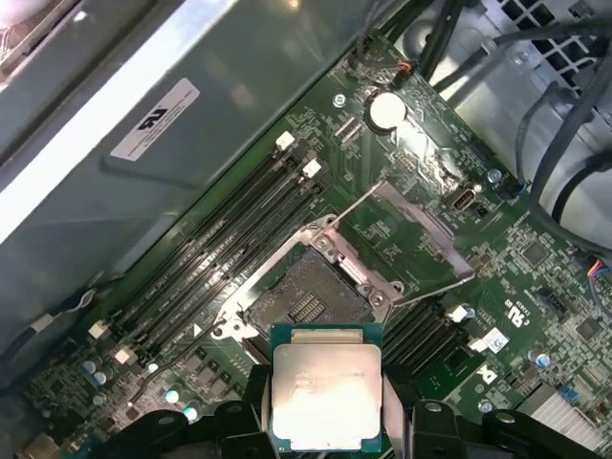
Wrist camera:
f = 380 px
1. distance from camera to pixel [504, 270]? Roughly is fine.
About 0.23m
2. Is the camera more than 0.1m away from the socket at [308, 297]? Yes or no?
Yes
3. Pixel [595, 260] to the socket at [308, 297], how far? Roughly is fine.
About 0.16m
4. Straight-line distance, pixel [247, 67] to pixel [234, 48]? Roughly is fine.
About 0.02m
